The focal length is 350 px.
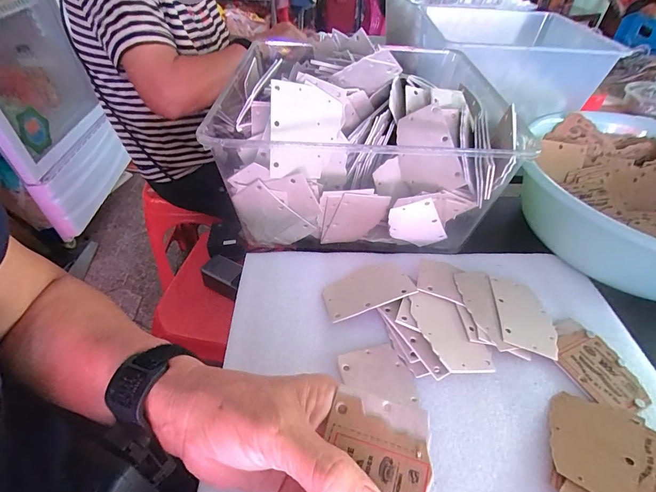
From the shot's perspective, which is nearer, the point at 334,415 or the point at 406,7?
the point at 334,415

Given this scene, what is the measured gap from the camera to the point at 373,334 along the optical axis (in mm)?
316

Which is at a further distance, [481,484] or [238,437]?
[481,484]

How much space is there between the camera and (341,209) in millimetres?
355

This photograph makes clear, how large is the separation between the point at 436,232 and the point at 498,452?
0.209 m

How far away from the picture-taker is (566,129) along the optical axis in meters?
0.461

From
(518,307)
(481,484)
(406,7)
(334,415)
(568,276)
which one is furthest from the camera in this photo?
(406,7)

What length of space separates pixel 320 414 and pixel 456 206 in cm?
25.1

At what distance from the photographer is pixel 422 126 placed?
0.348 m

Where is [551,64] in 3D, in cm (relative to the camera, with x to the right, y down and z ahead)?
(38.4, -31.2, 59.8)

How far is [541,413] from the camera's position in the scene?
0.887ft

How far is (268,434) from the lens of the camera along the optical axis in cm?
16.3

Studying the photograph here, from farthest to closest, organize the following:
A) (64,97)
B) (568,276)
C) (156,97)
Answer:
(64,97)
(156,97)
(568,276)

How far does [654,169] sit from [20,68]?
2001 mm

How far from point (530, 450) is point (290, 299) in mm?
227

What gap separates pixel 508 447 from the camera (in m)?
0.254

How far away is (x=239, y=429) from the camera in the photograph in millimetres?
170

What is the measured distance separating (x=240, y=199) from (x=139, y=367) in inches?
7.40

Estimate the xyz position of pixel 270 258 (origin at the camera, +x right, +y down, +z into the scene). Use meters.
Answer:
(-0.064, 0.013, 0.385)

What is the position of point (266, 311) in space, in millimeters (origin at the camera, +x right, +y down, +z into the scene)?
(-59, 63, 334)

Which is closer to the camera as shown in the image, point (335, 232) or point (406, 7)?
point (335, 232)

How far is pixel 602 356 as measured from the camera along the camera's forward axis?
0.305m

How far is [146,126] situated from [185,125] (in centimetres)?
9.1
